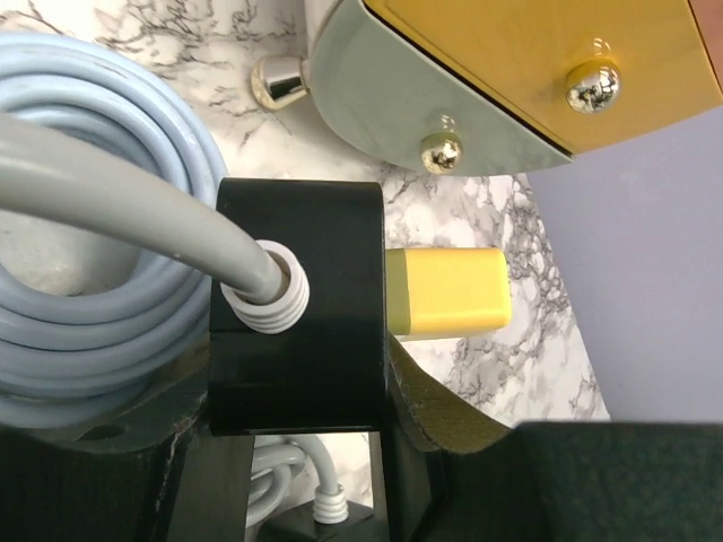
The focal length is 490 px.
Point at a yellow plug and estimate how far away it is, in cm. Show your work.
Pixel: (447, 291)
Edge pixels: (447, 249), (450, 337)
Apparent size = √((450 − 447)² + (337 − 249)²) = 88 px
Physical size ≈ 2.7 cm
Depth = focal length × physical size ÷ apparent size = 490 × 2.7 ÷ 88 = 15.0 cm
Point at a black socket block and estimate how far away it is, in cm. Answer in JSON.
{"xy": [337, 305], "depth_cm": 9.7}
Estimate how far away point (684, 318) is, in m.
0.52
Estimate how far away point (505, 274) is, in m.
0.15
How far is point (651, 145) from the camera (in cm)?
46.6
